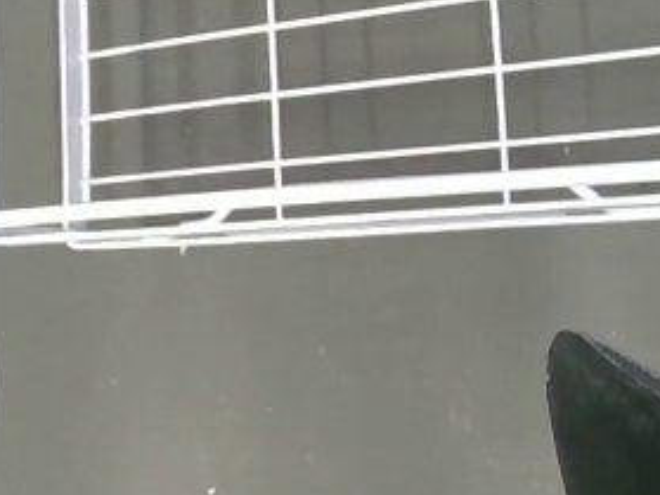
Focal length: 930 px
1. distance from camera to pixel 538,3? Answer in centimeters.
Around 36.4 centimeters.
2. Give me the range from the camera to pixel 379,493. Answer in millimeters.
Around 377 millimeters.
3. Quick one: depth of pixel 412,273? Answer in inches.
Around 14.8 inches.
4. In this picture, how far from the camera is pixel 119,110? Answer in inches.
Around 16.6 inches.
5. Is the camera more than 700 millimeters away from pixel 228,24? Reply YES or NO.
NO.
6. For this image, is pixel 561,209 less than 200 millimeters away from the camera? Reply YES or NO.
NO.
